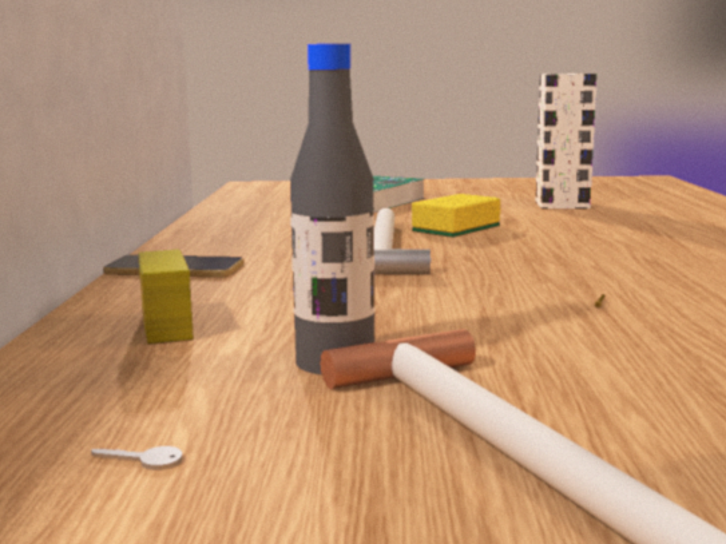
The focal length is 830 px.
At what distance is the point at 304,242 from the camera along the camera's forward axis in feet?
1.901

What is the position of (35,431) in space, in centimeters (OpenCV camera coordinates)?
(-20.3, 9.8, 50.5)

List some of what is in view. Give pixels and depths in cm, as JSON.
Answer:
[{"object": "box", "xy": [566, 141], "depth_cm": 125.7}, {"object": "key", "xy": [146, 457], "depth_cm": 46.1}, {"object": "block", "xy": [166, 297], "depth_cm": 66.0}, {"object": "hammer", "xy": [555, 459], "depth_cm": 42.2}]

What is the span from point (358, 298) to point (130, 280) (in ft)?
1.245

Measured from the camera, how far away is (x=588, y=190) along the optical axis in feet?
4.174

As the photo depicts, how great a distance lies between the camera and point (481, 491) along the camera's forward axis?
433mm

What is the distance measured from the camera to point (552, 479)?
0.422 m

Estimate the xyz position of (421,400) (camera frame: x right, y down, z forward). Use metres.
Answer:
(0.038, 0.085, 0.551)

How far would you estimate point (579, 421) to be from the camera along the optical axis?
20.35 inches

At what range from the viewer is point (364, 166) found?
57.7 cm

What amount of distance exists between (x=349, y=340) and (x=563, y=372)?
15.4cm

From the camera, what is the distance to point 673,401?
1.795ft

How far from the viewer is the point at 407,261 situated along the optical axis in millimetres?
875
